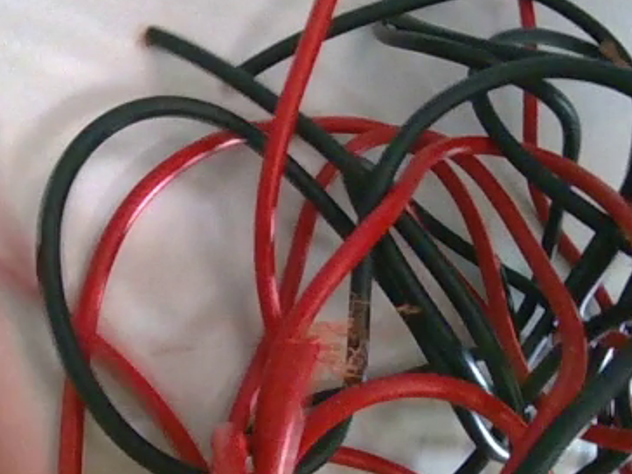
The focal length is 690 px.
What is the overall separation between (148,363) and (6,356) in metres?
0.021

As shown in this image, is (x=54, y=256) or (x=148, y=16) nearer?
(x=54, y=256)

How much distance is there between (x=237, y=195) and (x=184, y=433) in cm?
4.0

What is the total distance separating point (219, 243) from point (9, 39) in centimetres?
4.5

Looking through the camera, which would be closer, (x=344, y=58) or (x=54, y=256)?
(x=54, y=256)

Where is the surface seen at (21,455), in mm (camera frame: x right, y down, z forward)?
(-40, 29, 87)

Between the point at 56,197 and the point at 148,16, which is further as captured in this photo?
the point at 148,16

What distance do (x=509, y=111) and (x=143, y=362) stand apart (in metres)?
0.104

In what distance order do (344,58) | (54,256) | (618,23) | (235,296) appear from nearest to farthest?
1. (54,256)
2. (235,296)
3. (344,58)
4. (618,23)

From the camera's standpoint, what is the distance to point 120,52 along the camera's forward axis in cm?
10.9

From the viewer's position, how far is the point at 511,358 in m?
0.121

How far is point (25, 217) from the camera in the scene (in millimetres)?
94

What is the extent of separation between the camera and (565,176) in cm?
12.1

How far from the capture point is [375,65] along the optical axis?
142mm

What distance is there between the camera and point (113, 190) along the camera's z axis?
0.339 ft

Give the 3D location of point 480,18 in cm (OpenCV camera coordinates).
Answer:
(3.8, -5.1, 16.6)

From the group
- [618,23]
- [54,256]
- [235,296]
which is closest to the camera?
[54,256]

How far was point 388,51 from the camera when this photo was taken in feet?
0.476

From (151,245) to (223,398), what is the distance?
0.088ft

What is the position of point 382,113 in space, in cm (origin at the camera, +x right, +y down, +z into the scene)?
(1.3, -2.5, 14.1)

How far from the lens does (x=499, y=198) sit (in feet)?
0.416

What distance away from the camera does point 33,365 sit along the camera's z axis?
3.57 inches

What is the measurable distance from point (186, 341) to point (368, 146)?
4.8cm
